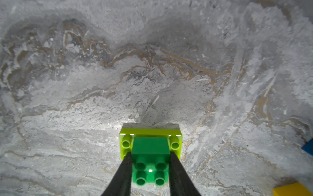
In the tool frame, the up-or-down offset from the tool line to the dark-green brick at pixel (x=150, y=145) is 1.2 cm up.
